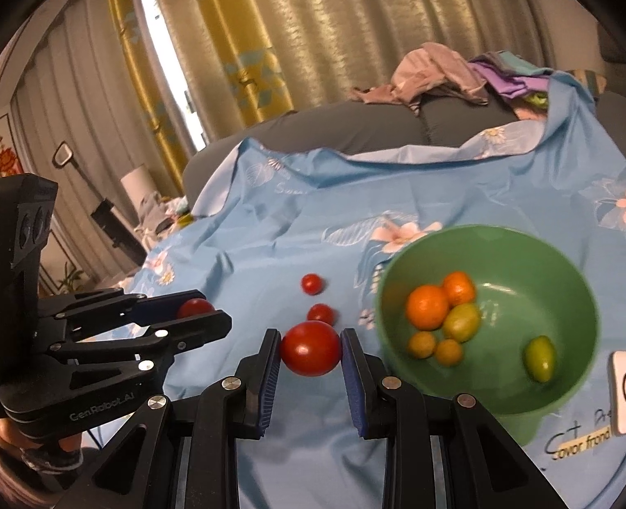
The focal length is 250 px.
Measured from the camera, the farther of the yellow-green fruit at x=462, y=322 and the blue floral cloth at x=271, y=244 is the blue floral cloth.
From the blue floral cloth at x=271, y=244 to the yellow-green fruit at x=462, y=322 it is 0.307 m.
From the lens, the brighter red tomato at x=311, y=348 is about 0.102 m away.
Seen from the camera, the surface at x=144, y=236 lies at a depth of 0.748 m.
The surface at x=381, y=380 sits 0.077 m from the camera.
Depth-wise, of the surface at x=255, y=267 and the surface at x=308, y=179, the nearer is the surface at x=255, y=267.
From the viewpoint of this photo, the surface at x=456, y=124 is 0.486 m away.
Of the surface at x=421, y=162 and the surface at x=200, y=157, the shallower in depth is the surface at x=421, y=162.
